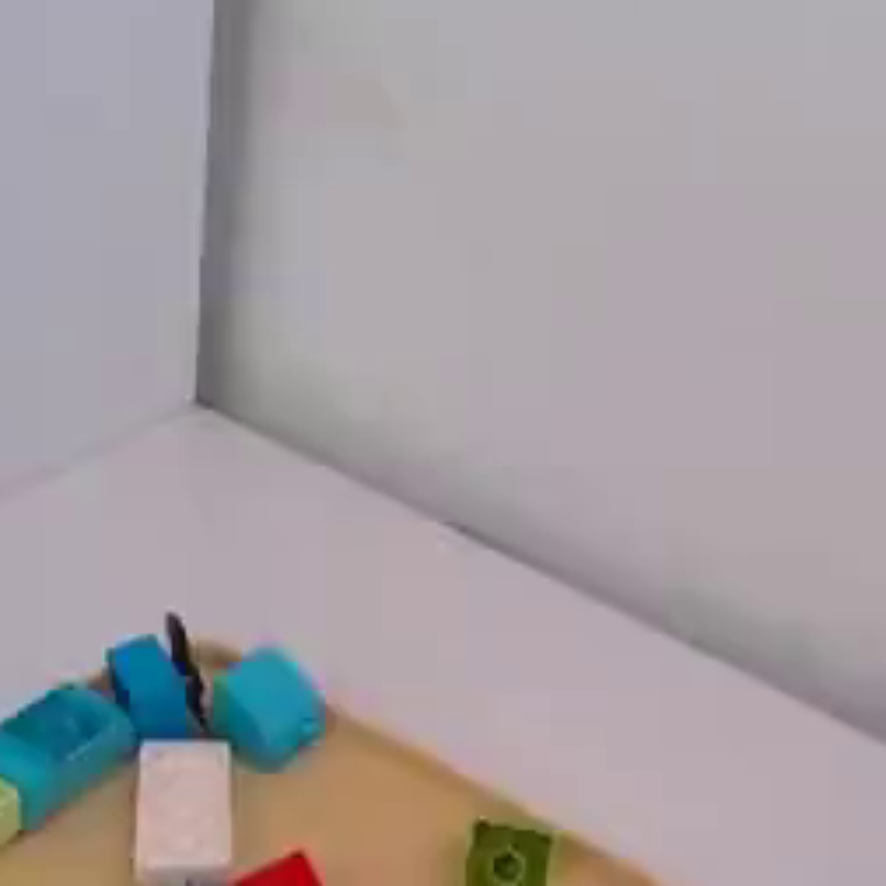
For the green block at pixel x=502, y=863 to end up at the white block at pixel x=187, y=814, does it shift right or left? left
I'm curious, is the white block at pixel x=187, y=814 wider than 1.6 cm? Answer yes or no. Yes
